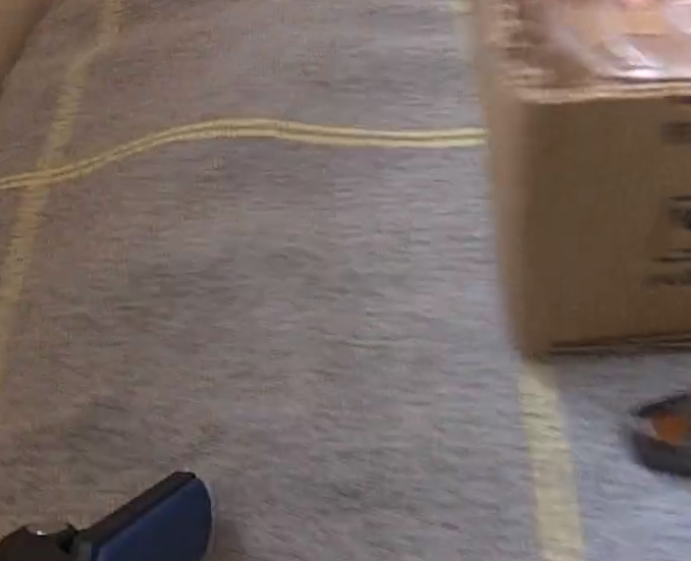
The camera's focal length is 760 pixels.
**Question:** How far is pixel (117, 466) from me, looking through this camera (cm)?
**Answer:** 15.9 cm.

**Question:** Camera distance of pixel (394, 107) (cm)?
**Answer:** 22.1 cm.

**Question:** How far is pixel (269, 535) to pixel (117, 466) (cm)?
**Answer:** 3.9 cm.

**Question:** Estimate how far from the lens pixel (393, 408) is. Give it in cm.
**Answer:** 16.1 cm.

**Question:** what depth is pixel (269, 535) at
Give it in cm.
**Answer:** 14.7 cm.

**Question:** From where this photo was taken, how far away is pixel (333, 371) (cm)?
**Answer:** 16.9 cm.

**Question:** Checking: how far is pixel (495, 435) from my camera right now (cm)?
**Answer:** 15.5 cm.

